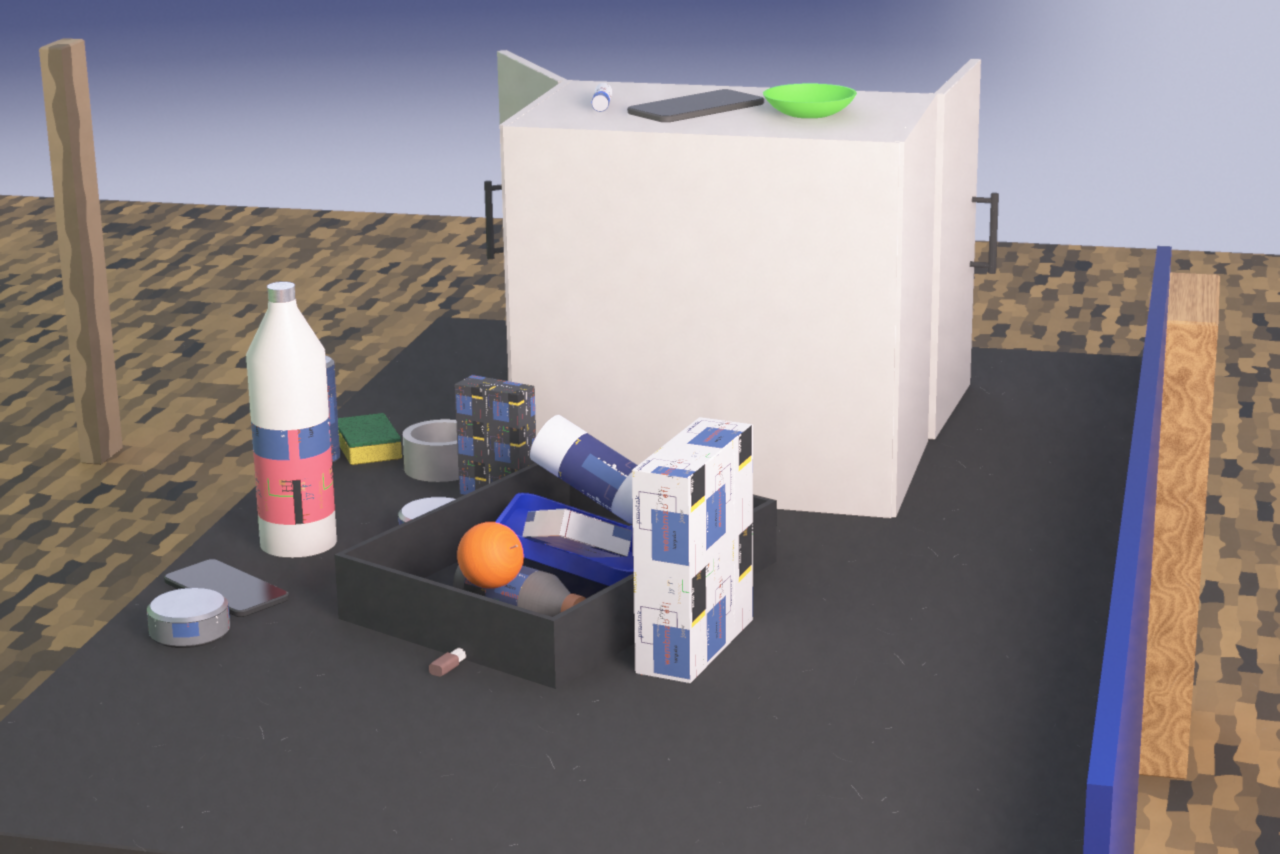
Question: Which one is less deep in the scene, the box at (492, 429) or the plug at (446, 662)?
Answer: The plug, by the look of it.

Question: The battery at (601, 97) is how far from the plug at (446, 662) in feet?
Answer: They're about 2.5 feet apart.

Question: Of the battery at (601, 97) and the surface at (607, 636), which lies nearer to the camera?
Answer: The surface at (607, 636) is nearer the lens.

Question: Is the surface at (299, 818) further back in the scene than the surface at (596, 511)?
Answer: no

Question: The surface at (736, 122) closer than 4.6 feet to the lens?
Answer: no

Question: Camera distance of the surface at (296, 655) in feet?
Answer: It's about 8.1 feet away.

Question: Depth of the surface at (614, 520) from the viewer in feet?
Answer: Around 9.2 feet.

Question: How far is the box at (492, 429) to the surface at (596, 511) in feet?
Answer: That's roughly 0.5 feet.

